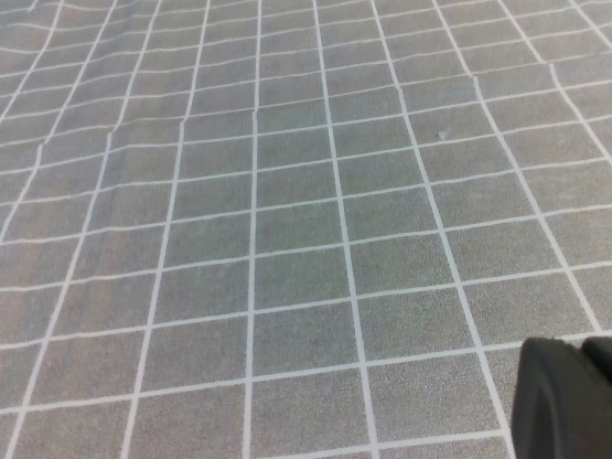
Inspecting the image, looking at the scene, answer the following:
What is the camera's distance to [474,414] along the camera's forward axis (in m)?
0.263

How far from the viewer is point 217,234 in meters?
0.369

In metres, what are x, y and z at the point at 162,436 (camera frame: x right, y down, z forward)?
(-0.059, 0.085, 0.273)

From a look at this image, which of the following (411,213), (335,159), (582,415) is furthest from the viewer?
(335,159)

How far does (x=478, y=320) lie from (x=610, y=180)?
0.131 metres

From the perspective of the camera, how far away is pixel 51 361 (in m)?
0.312

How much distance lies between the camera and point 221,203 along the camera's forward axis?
1.285 feet

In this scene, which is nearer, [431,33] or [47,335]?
[47,335]

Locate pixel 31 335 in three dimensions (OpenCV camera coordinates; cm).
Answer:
(-13.3, 5.2, 32.6)

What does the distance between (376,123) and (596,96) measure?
0.142 metres

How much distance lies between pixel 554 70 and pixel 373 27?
0.518 feet

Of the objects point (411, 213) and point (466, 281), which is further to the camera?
point (411, 213)

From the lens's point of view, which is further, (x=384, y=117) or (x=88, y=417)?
(x=384, y=117)

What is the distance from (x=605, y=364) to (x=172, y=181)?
0.343 metres

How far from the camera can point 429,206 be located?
0.367 m

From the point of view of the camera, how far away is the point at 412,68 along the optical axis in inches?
19.52

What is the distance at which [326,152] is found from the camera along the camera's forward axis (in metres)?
0.421

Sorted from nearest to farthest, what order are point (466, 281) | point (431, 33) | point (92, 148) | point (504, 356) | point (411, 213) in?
point (504, 356)
point (466, 281)
point (411, 213)
point (92, 148)
point (431, 33)

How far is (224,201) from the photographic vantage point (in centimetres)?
39.3

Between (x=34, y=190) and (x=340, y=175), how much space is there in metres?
0.193

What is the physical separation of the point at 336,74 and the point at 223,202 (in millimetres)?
165

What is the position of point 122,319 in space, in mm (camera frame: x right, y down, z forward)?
(-89, 44, 327)

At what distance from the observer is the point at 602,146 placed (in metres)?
0.395
